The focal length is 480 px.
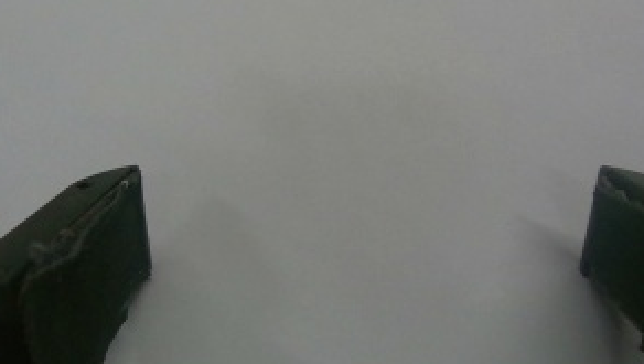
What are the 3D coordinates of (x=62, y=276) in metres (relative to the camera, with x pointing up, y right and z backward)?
(-0.012, -0.034, -0.063)

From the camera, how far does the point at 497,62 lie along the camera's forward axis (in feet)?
0.43

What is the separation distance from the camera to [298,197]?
109 millimetres

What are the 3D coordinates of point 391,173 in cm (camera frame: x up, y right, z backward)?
(0.2, 1.6, -11.2)

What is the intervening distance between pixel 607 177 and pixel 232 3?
11.6 cm

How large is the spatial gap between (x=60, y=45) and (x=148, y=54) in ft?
0.09

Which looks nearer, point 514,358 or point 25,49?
point 514,358

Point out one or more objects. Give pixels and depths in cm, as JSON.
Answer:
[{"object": "bare grey table mat", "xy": [331, 49], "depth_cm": 13.5}]

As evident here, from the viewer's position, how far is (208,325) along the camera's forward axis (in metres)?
0.10

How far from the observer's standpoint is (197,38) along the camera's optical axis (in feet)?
0.46

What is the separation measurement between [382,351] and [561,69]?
0.09 metres

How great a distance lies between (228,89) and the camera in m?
0.13

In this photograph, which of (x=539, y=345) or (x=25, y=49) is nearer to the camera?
(x=539, y=345)

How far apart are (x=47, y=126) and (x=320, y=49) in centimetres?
7.5

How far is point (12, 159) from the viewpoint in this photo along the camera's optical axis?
0.12 meters

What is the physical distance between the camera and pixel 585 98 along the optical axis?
0.12m

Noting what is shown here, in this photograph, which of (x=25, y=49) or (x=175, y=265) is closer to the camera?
(x=175, y=265)

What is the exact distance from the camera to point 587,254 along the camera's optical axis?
9.6 cm
